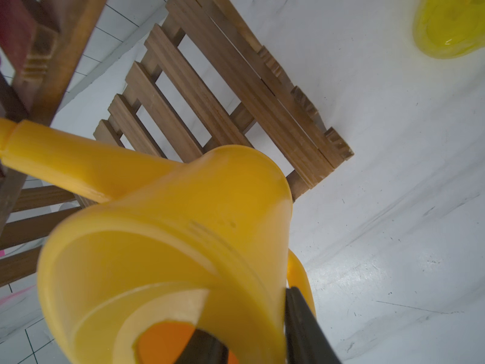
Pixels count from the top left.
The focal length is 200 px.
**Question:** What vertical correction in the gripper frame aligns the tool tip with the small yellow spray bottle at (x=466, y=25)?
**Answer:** up 13.3 centimetres

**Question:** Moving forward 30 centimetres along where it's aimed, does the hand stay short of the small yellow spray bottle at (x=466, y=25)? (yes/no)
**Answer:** no

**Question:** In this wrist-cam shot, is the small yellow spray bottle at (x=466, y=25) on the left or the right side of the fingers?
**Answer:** right

